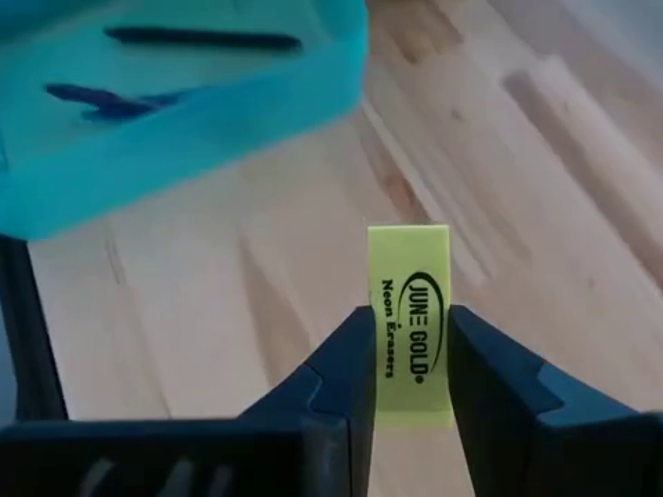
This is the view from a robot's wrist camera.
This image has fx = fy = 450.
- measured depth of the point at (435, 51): 30 cm
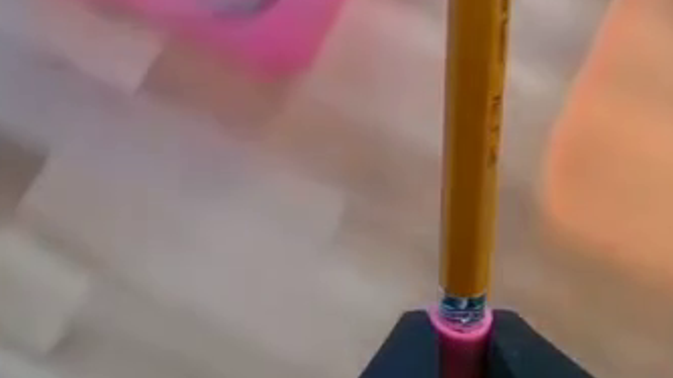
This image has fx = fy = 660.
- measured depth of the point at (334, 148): 31 cm
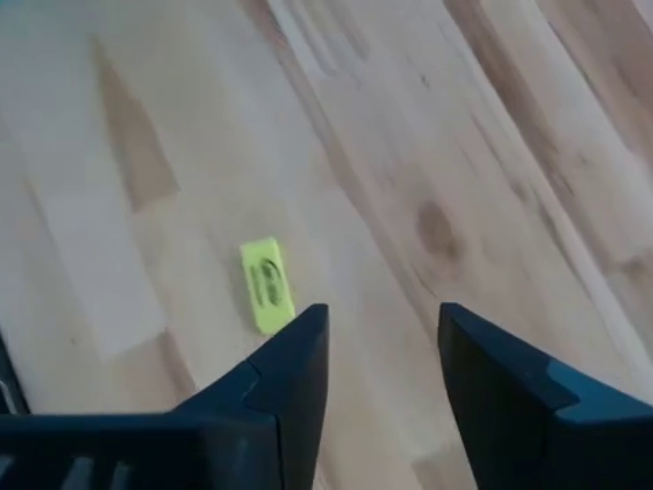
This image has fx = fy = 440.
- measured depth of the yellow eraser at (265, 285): 24 cm
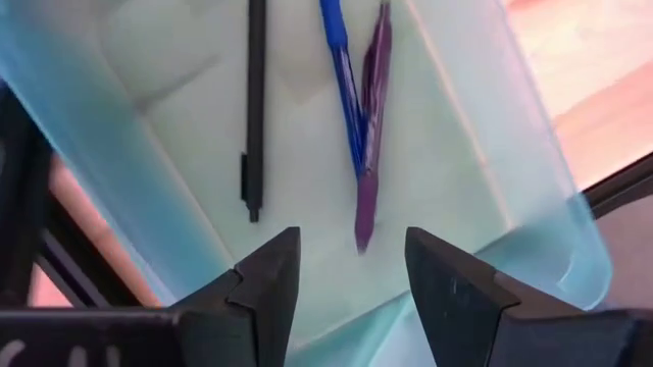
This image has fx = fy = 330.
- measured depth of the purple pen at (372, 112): 19 cm
